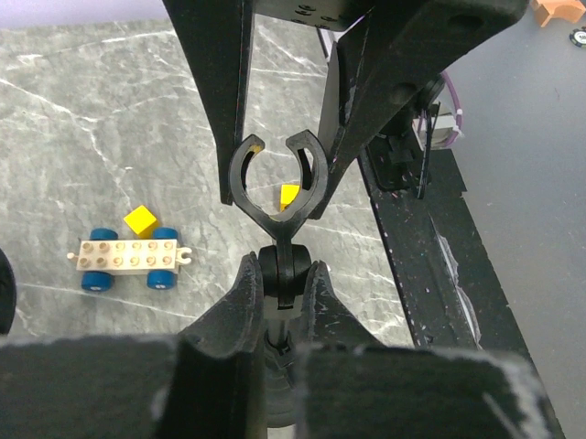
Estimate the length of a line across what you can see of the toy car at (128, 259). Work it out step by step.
True size ≈ 11.6 cm
Edges: (71, 260), (189, 258)
Size in pixels = sqrt((189 - 71)^2 + (260 - 258)^2) = 118 px
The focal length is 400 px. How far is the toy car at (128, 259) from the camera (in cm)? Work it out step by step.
Distance from the camera = focal length * true size / size in pixels = 400 * 11.6 / 118 = 39.3 cm
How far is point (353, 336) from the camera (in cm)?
8.0
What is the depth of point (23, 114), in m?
0.49
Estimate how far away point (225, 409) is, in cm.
4.9
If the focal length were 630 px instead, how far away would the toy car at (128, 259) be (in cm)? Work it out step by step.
Distance from the camera = focal length * true size / size in pixels = 630 * 11.6 / 118 = 61.9 cm
